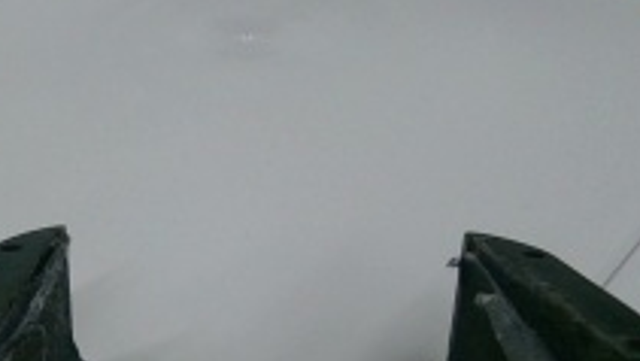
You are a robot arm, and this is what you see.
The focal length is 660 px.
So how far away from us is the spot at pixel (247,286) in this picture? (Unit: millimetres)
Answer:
Roughly 117 millimetres
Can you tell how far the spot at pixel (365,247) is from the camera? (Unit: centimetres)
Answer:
Roughly 13.1 centimetres
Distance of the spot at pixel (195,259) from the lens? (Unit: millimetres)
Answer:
Roughly 124 millimetres
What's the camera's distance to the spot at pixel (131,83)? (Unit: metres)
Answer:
Roughly 0.187 metres
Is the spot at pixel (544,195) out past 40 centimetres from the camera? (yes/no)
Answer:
No
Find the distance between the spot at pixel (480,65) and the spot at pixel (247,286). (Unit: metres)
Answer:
Roughly 0.119 metres
